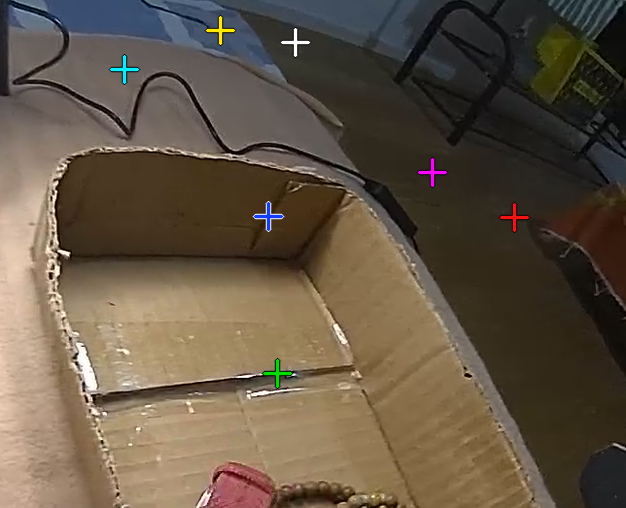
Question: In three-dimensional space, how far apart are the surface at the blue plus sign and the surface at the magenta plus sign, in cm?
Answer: 127.4 centimeters

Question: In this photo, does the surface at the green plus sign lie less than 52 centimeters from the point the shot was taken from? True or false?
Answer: true

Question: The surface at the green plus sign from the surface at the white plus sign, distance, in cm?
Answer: 163.1 centimeters

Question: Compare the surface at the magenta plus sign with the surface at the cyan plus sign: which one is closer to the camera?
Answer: the surface at the cyan plus sign

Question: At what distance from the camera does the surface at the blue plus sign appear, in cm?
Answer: 32.3 centimeters

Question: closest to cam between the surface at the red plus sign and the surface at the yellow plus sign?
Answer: the surface at the yellow plus sign

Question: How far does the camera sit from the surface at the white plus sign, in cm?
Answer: 175.6 centimeters

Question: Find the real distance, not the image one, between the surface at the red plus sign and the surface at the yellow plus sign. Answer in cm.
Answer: 122.9 centimeters

